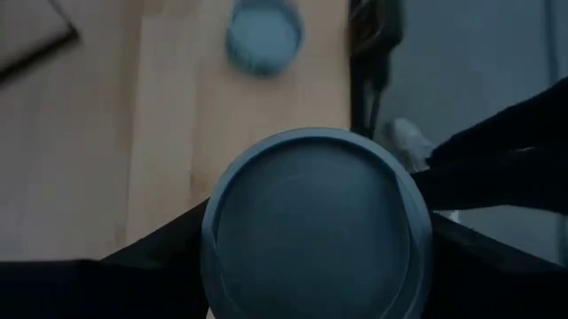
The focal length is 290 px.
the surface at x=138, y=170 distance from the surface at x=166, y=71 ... 0.085 m
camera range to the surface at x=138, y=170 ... 0.224 m
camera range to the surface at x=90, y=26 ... 0.223 m
